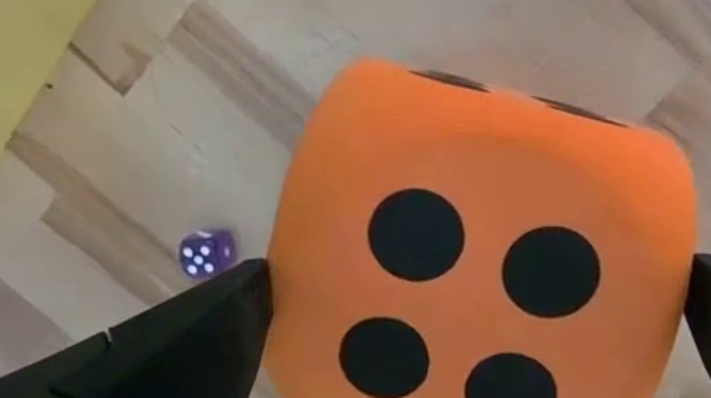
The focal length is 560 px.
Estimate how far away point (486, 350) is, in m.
0.104
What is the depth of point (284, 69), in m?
0.177
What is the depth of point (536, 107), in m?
0.101
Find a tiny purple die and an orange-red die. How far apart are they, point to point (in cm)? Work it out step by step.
Tiny purple die: at (206, 247), depth: about 18.2 cm
Orange-red die: at (485, 230), depth: about 10.0 cm
Difference across the image: about 8.4 cm
Depth difference = 18.2 - 10.0 = 8.2 cm
Distance = sqrt(difference across the image^2 + depth difference^2) = sqrt(8.4^2 + 8.2^2) = 11.7 cm
